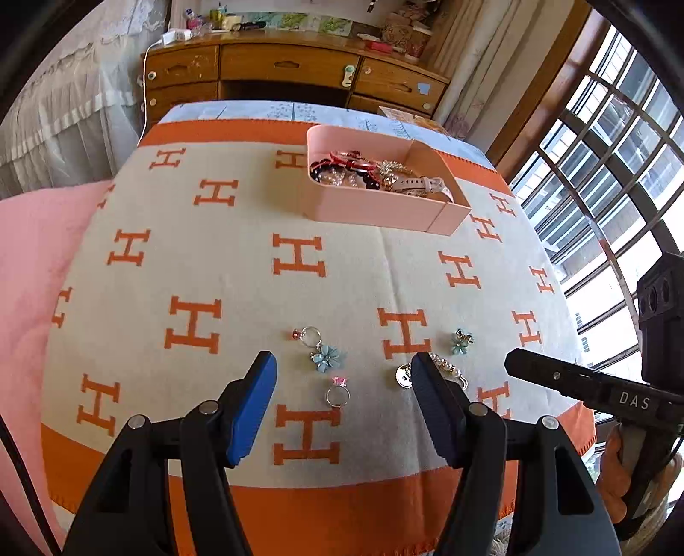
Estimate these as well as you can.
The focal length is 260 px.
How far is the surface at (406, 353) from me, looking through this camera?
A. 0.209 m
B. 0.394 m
A.

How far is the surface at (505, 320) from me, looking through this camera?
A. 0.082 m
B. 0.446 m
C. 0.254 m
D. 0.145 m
C.

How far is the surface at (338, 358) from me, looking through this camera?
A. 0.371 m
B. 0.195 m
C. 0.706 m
B.

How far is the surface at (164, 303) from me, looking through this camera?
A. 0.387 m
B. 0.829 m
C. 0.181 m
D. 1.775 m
C.

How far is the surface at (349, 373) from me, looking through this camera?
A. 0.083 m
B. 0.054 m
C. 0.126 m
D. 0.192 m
D.

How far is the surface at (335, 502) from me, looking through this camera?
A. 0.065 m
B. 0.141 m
B.

